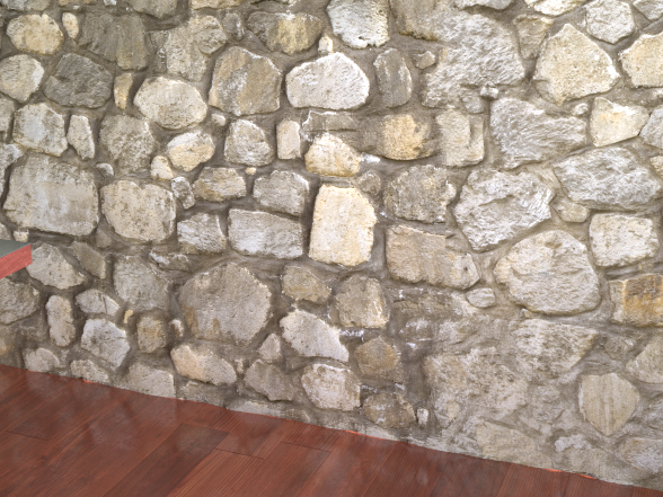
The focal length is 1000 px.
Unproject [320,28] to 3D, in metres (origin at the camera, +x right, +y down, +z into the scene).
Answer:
(-0.03, -0.53, 2.37)

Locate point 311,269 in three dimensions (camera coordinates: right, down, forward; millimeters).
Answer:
(-52, 54, 2593)

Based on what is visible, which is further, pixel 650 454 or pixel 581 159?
pixel 650 454

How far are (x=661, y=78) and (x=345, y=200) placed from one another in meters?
0.78

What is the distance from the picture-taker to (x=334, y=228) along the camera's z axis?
2528 millimetres

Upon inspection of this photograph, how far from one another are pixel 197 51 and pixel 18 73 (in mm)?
586

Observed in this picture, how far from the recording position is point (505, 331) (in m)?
2.44

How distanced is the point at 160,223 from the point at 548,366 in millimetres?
1085

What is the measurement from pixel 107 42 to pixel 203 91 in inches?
12.3

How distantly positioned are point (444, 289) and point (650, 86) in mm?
679

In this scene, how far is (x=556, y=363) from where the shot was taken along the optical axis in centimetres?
242

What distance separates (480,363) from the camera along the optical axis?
8.16ft

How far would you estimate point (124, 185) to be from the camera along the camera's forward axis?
8.91 ft

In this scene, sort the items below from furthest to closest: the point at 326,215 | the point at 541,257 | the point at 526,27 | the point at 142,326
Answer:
1. the point at 142,326
2. the point at 326,215
3. the point at 541,257
4. the point at 526,27

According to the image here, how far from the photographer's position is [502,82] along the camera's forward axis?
227 centimetres

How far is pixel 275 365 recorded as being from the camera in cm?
272

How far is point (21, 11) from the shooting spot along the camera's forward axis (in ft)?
8.78

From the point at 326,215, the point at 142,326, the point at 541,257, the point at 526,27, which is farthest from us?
the point at 142,326

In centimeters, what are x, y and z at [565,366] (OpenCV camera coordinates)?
(55, 28, 242)

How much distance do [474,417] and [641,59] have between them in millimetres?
961

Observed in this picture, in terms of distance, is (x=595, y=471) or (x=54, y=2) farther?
(x=54, y=2)

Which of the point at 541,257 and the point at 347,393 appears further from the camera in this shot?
the point at 347,393

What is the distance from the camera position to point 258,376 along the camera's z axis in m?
2.75
